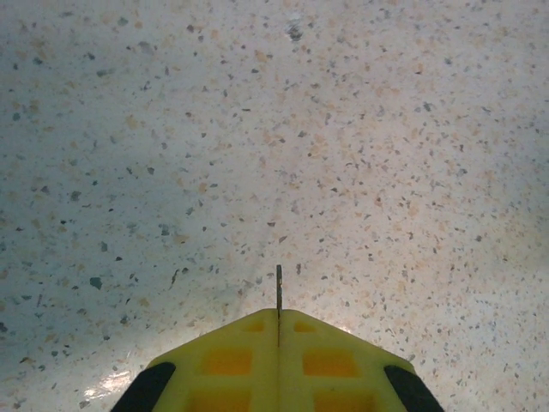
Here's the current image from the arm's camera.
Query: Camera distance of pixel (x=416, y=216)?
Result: 6.2in
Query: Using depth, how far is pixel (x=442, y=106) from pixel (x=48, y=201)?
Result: 6.6in
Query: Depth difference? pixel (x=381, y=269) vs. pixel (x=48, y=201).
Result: 1.9in
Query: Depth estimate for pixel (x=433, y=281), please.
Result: 6.4in
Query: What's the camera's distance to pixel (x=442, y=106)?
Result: 6.3in
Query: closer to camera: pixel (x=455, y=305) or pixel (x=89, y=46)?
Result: pixel (x=89, y=46)
